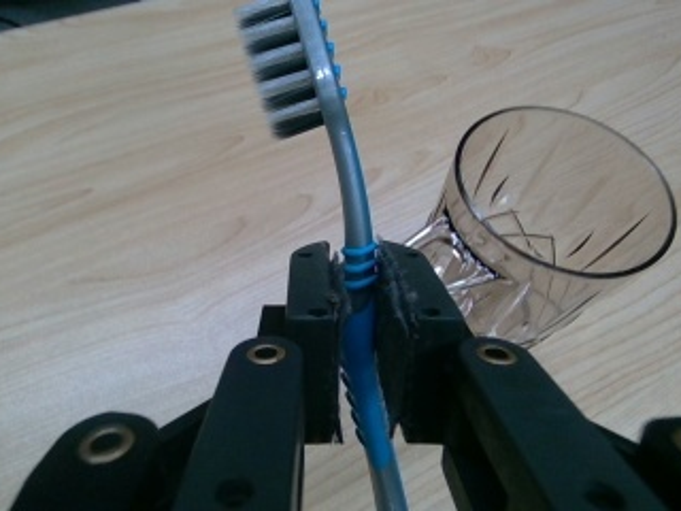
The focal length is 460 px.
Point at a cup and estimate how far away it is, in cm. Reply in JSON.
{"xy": [552, 222], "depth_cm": 21.6}
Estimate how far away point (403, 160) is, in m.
0.30
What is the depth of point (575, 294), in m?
0.15
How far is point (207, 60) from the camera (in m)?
0.34
